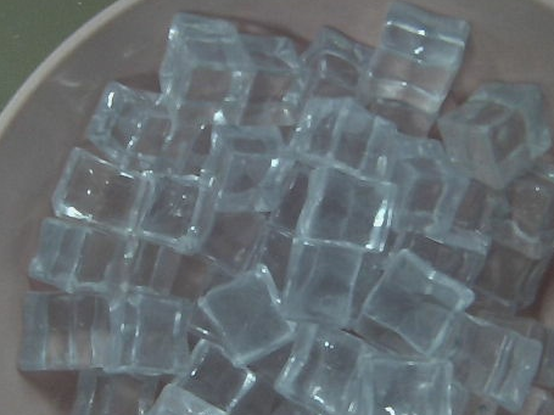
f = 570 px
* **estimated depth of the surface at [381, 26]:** 6.7 in.
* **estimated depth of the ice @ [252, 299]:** 6.7 in.
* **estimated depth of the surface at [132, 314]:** 6.7 in.
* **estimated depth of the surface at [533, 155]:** 6.7 in.
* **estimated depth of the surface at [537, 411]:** 6.8 in.
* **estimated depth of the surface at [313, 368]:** 6.6 in.
